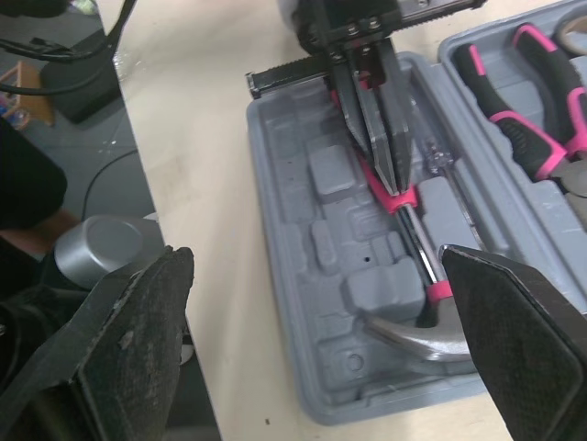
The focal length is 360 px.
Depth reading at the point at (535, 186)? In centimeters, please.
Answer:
18
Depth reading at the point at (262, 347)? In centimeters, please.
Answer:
20
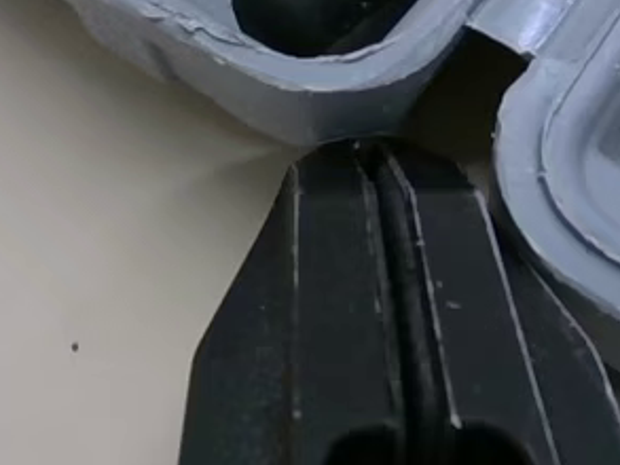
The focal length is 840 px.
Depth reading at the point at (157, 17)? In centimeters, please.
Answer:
8
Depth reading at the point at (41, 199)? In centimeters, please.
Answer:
11
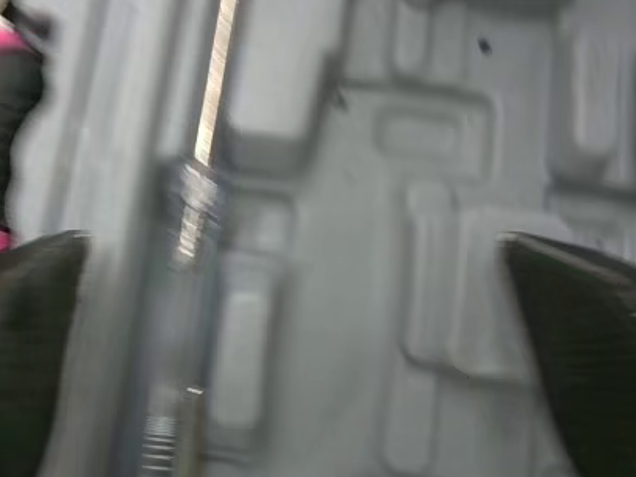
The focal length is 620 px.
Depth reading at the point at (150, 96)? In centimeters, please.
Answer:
11
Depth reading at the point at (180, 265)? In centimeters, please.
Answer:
12
